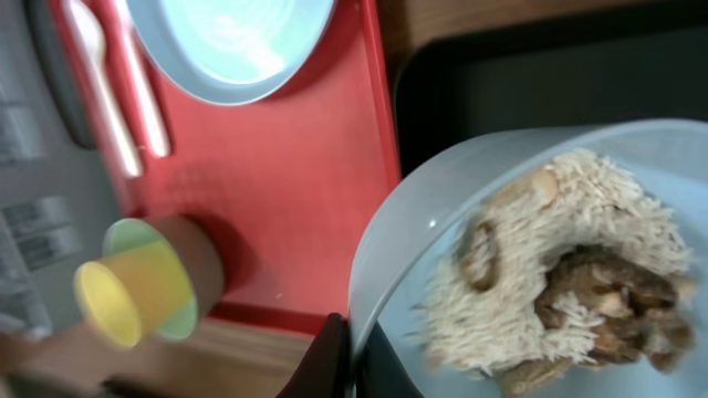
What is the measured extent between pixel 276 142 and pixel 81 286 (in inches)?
8.08

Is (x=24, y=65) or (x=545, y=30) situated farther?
(x=24, y=65)

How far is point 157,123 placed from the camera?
0.310 meters

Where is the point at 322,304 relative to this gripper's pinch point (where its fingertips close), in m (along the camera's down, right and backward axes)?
(0.052, -0.023, -0.197)

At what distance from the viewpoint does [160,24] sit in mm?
272

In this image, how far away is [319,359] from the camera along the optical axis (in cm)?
6.7

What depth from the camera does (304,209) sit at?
0.894ft

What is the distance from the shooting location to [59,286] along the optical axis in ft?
1.118

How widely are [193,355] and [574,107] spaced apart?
1.451 ft

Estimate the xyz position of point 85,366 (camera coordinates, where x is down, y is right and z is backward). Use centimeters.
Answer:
(27.9, -43.7, -58.6)

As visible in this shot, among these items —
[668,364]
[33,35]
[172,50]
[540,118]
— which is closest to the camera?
[668,364]

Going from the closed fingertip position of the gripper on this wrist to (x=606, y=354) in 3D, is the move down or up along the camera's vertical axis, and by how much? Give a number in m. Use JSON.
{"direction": "down", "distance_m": 0.022}

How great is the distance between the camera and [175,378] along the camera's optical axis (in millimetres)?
452

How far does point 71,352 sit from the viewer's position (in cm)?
59.5

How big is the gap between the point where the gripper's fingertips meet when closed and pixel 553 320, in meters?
0.085

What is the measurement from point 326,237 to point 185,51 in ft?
0.588

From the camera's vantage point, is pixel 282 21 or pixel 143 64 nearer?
pixel 282 21

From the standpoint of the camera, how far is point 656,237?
12.1 cm

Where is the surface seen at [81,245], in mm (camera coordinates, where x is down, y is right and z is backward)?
(49, -270, -357)

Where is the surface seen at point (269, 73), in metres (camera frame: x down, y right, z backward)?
(-0.085, -0.056, -0.246)

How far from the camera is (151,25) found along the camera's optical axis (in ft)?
0.888

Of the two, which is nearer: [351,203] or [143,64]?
[351,203]

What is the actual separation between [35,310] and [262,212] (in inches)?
9.38

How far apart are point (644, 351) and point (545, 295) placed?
0.038m

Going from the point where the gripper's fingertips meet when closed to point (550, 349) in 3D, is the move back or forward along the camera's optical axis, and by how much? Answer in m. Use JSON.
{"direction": "forward", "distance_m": 0.040}

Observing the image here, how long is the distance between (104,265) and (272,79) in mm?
191

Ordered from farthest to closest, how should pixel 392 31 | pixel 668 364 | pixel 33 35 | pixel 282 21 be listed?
pixel 33 35 → pixel 282 21 → pixel 392 31 → pixel 668 364
